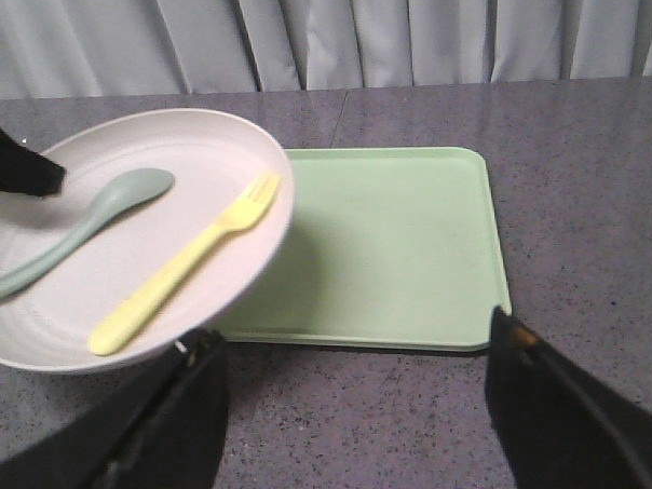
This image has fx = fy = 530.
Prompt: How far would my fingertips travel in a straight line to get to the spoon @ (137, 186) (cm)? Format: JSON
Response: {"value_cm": 32.7}

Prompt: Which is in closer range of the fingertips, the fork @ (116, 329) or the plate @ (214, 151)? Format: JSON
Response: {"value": "fork"}

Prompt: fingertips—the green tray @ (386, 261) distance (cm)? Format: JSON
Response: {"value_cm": 31.6}

